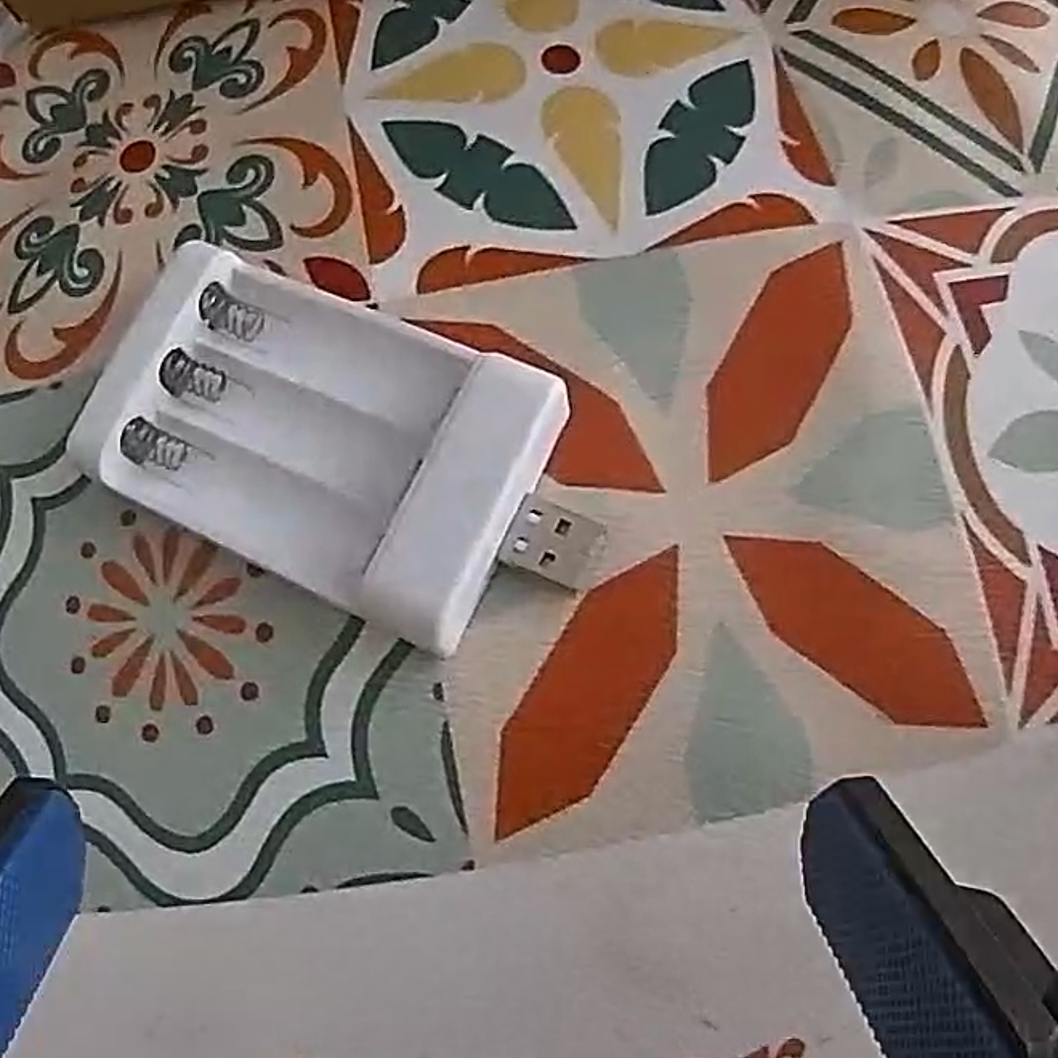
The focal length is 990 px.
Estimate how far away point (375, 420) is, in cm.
16.5
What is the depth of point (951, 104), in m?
0.177
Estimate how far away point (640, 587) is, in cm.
16.0
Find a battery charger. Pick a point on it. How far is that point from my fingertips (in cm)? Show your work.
Where the fingertips would meet: at (440, 779), depth ≈ 13.1 cm
Battery charger: at (319, 444), depth ≈ 16.6 cm
Ahead = object depth - fingertip depth = 16.6 - 13.1 = 3.5 cm
Right of the fingertips ≈ -2.1 cm
Down from the fingertips ≈ -4.8 cm
Straight-line distance = √(ahead² + right² + down²) = √(3.5² + (-2.1)² + (-4.8)²) = 6.3 cm
